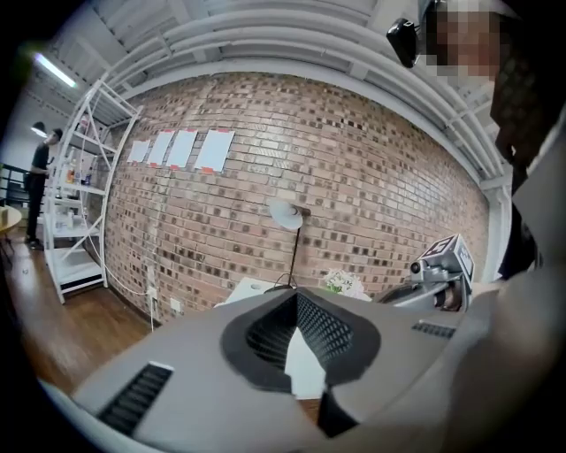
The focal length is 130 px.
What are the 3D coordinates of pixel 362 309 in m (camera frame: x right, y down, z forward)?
(0.039, 0.049, 0.061)

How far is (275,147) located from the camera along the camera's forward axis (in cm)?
76.4

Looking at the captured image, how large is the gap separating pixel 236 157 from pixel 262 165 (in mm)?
173

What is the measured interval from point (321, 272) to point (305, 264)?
0.110 m

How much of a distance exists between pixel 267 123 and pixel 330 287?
1040mm

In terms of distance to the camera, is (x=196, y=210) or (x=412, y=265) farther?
(x=196, y=210)

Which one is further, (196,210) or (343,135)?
(343,135)

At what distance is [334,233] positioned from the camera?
779mm

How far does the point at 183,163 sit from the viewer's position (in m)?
0.714

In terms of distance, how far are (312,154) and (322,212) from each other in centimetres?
37.4

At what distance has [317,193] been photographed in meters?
0.777

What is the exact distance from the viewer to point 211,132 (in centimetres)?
73.3

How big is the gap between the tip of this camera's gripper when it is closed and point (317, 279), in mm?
732

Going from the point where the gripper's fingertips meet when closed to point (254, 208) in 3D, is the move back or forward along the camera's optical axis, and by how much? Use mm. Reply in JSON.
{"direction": "forward", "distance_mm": 637}

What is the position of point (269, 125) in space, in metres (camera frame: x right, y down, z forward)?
(-0.152, -0.642, 0.764)

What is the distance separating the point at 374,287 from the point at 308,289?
38.35 inches

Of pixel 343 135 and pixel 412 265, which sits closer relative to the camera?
pixel 412 265

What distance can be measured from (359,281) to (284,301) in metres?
0.588

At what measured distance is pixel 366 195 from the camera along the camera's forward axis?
80.2 centimetres

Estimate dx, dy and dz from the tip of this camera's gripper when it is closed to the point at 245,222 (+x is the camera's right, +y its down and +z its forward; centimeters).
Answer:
(-27.7, -5.0, 63.1)

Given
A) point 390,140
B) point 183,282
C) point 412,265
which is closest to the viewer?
point 412,265

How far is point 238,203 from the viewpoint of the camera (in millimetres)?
740

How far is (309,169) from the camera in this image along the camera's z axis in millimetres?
776

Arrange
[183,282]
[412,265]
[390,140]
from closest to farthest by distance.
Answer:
[412,265] → [183,282] → [390,140]

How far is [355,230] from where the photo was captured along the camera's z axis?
790mm

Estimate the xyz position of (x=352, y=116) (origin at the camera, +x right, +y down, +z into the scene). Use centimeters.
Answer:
(46.0, -81.0, 81.1)

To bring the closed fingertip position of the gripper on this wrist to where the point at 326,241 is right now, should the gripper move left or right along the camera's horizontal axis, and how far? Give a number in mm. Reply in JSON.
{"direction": "right", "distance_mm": 198}
